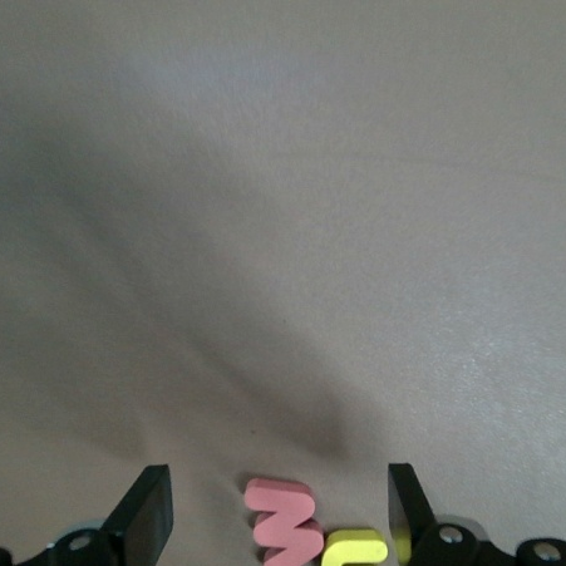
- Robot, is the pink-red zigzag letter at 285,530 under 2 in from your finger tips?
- yes
